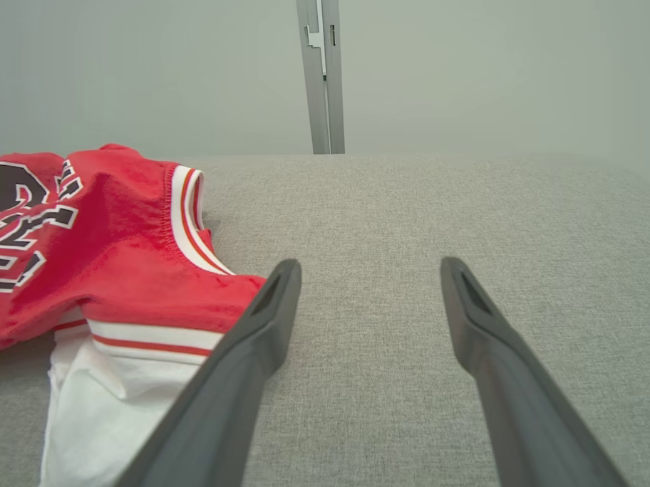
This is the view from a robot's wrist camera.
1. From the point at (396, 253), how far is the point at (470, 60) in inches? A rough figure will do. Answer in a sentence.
It's about 21 inches.
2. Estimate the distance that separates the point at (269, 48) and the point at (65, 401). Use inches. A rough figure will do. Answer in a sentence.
The distance is about 25 inches.
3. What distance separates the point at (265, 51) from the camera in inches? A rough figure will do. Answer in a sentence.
That's 26 inches.
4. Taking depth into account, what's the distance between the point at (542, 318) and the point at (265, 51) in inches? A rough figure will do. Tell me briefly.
Roughly 25 inches in a straight line.
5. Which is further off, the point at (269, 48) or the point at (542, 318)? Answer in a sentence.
It would be the point at (269, 48).
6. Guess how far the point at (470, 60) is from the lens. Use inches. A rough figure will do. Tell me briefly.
About 25 inches from the camera.
